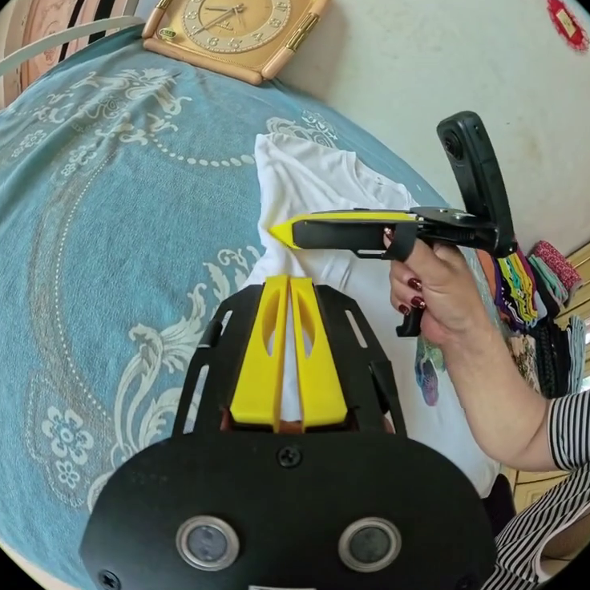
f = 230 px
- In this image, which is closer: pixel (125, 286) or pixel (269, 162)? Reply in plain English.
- pixel (125, 286)
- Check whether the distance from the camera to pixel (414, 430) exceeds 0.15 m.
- Yes.
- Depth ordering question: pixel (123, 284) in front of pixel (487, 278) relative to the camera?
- Yes.
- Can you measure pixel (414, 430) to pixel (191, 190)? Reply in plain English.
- roughly 0.486 m
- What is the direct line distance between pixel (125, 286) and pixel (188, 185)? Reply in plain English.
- About 0.169 m, straight-line.
